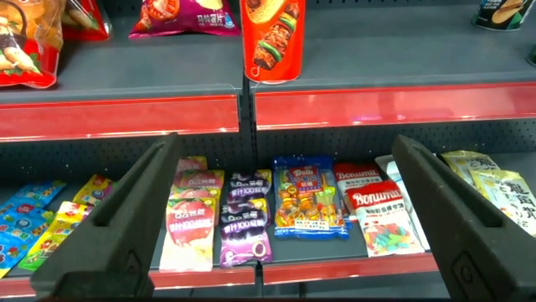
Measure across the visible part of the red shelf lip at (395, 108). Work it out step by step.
Actual size ≈ 3.9 cm
Edge pixels: (395, 87), (396, 124)
Apparent size = √((396 − 395)² + (124 − 87)²) = 37 px
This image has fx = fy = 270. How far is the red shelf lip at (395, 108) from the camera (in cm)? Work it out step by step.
Depth = focal length × actual size ÷ apparent size = 270 × 3.9 ÷ 37 = 28.5 cm
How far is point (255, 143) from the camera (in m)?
0.719
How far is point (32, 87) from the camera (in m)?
0.302
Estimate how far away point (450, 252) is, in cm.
8.6
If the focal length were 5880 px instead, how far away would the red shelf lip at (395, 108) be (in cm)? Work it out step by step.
Depth = focal length × actual size ÷ apparent size = 5880 × 3.9 ÷ 37 = 619.8 cm
